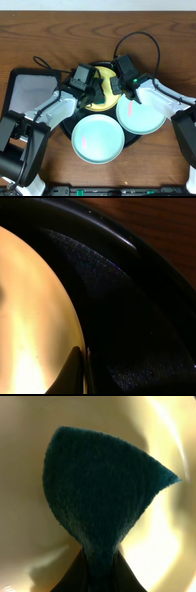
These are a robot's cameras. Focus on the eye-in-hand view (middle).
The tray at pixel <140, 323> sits 5 centimetres from the gripper's fingertips.
